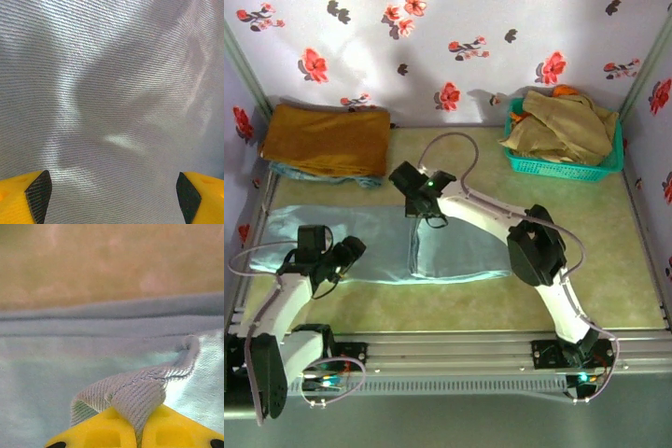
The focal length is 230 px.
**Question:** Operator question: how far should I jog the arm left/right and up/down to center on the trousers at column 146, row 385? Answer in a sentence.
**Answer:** Shift 0.1 inches right and 0.6 inches up.

